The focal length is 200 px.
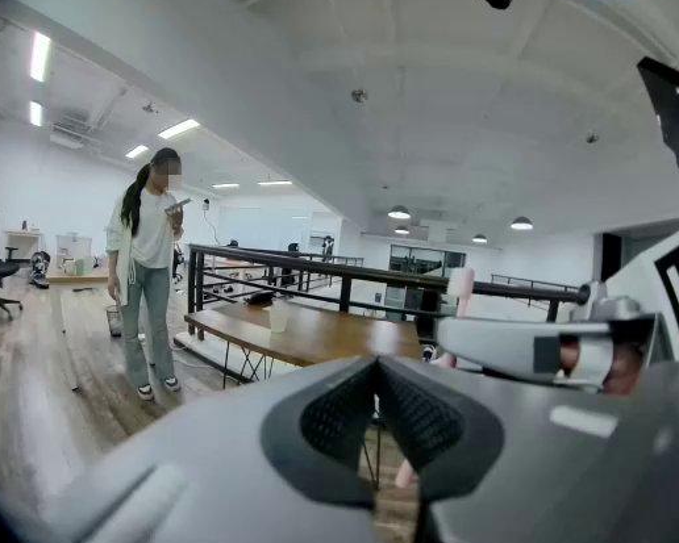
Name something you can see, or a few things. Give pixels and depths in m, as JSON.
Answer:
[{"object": "cup", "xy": [280, 314], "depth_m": 0.806}]

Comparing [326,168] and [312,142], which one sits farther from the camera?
[326,168]

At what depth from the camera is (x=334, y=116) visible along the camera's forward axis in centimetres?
287.5

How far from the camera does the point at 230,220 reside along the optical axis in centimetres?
568.6

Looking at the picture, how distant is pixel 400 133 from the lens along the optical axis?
9.715 ft

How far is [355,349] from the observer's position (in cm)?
74.5

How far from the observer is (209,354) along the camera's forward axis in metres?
1.54

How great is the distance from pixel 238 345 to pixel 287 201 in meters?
5.35

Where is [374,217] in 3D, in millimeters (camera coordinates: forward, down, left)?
(6455, -1828, -1158)

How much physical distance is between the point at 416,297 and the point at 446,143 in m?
5.61

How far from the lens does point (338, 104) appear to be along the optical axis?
2.57m

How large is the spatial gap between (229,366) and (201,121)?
209.5cm

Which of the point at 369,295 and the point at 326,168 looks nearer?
the point at 326,168

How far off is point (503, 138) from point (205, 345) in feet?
16.03

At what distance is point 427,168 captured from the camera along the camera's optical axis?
12.568 feet

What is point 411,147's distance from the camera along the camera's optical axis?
128.89 inches

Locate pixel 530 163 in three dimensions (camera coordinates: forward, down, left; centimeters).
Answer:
(241.9, -204.9, -360.7)

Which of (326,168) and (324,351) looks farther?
(326,168)
